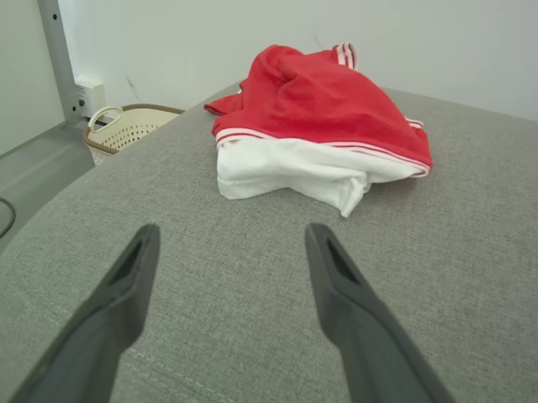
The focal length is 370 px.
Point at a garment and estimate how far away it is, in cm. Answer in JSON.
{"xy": [314, 109], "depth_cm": 28.4}
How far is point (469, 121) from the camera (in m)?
0.378
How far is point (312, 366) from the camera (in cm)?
18.9
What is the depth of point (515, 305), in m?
0.201
